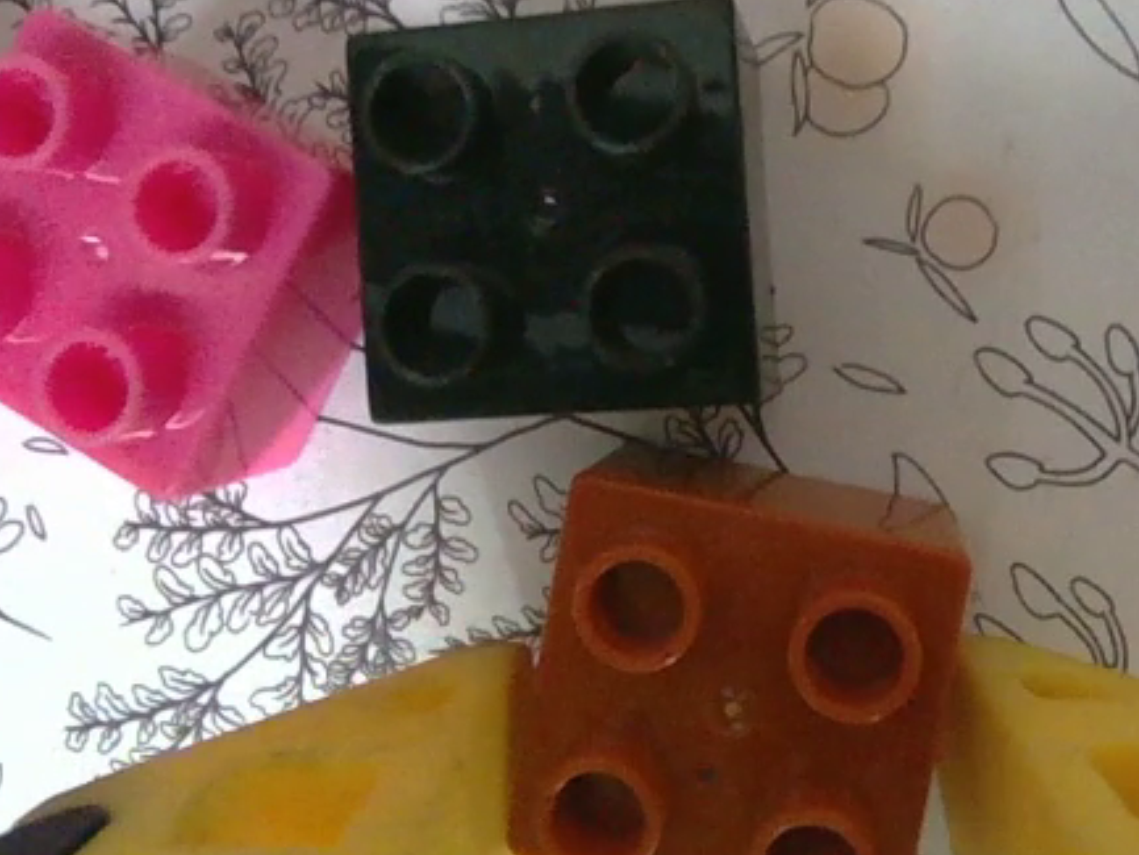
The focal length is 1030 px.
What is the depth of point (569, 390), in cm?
8.0
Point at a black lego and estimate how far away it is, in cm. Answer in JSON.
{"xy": [556, 206], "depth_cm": 8.0}
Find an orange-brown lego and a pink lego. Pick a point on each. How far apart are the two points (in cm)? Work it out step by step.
Orange-brown lego: pixel (745, 682), depth ≈ 7.7 cm
Pink lego: pixel (127, 288), depth ≈ 8.3 cm
Gap in the image plane ≈ 5.8 cm
Depth gap = 8.3 − 7.7 = 0.6 cm
Straight-line distance = √(gap in the image plane² + depth gap²) = √(5.8² + 0.6²) = 5.8 cm
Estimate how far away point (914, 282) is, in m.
0.096
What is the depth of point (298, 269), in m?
0.084
